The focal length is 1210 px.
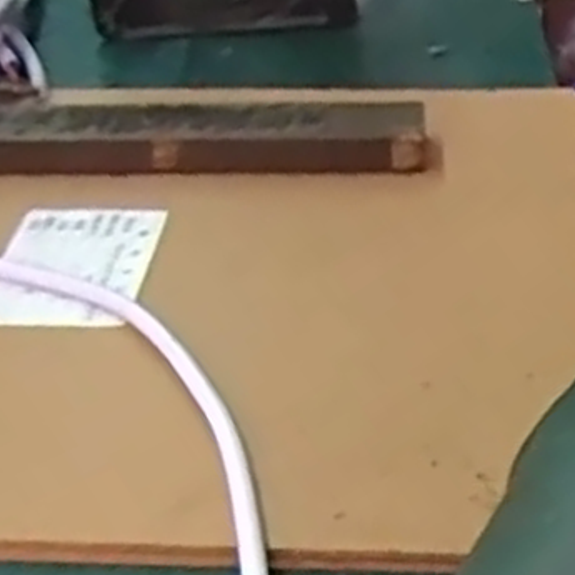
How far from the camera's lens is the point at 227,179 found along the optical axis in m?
0.446

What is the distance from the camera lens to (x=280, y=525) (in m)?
0.293

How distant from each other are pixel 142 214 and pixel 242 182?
1.55 inches

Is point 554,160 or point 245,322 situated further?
point 554,160

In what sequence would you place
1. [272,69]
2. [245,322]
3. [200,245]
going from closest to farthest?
[245,322], [200,245], [272,69]

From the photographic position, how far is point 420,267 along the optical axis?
1.295 feet

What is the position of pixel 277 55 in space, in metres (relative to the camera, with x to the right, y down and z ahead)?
(-0.004, -0.106, 0.571)

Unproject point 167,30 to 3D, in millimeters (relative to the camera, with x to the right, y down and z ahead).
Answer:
(-55, -118, 581)

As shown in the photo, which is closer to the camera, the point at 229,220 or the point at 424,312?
the point at 424,312

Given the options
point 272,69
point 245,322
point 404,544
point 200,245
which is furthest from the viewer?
point 272,69

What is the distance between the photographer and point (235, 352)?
0.358 metres

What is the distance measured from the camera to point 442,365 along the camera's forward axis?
0.346 m

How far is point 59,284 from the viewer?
392mm

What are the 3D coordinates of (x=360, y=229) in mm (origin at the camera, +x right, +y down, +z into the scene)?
(25, -19, 408)

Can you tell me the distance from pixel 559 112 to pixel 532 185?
0.056m

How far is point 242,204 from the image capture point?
1.432ft

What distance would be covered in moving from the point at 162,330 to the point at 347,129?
4.74 inches

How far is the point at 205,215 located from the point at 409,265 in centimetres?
7.8

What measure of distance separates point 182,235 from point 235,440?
116 mm

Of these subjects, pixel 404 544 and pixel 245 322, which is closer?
pixel 404 544

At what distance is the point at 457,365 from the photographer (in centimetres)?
34.5

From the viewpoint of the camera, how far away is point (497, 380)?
0.337 meters

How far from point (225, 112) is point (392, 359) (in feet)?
0.480
